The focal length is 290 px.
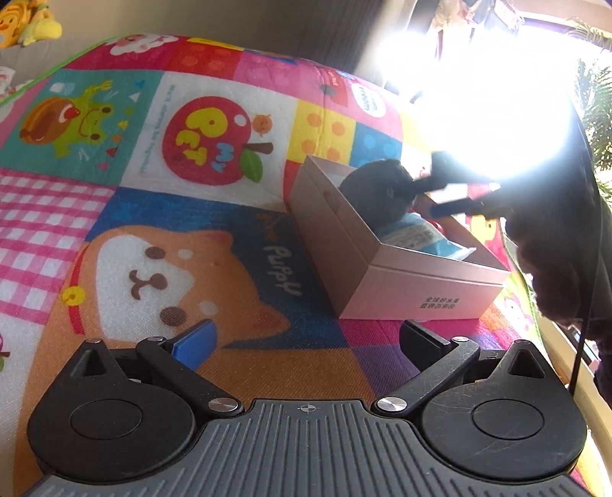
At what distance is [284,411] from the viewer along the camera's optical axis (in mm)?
60

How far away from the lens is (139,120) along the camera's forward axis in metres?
0.291

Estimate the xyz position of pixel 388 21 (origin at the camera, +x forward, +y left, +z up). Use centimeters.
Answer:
(52.3, -20.5, 58.4)

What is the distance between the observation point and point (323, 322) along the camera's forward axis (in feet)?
0.669

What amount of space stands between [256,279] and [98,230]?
5.60 inches

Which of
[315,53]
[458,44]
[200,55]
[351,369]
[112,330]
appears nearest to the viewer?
[112,330]

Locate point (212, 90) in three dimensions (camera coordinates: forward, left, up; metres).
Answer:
(0.329, 0.128, 0.220)

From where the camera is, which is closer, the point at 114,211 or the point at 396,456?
the point at 396,456

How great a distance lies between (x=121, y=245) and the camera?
189 millimetres

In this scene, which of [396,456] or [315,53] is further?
[315,53]

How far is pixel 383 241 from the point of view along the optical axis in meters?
0.274

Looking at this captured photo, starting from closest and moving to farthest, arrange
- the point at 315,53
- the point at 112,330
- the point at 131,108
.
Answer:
the point at 112,330, the point at 131,108, the point at 315,53

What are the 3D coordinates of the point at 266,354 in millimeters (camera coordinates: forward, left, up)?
(163, 24, -62)

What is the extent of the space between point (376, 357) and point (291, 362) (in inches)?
2.56

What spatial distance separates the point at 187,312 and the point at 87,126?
29.6cm

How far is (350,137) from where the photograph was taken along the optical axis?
0.413 metres

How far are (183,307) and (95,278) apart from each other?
0.068 metres

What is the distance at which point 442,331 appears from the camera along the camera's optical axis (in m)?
0.242

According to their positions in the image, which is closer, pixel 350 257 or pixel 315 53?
pixel 350 257

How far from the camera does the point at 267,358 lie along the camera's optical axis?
161mm

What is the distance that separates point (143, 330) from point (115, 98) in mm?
329

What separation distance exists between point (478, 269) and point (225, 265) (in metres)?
0.220

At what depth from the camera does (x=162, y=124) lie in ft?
0.999
